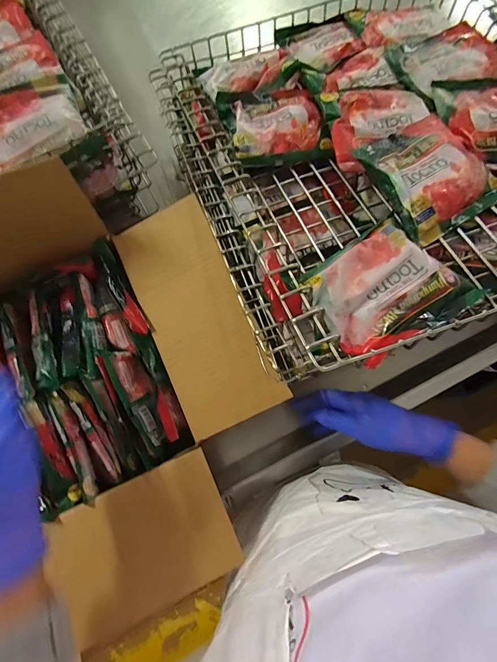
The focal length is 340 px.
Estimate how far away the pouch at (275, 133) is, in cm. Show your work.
Endpoints: (232, 146), (327, 128)
True size ≈ 12.3 cm
Size in pixels = √((327 - 232)² + (146 - 128)²) = 97 px
Depth = focal length × true size / size in pixels = 340 × 12.3 / 97 = 43.1 cm
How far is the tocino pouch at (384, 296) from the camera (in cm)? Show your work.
Endpoints: (341, 349), (461, 274)
True size ≈ 13.5 cm
Size in pixels = √((461 - 341)² + (349 - 274)²) = 142 px
Depth = focal length × true size / size in pixels = 340 × 13.5 / 142 = 32.3 cm
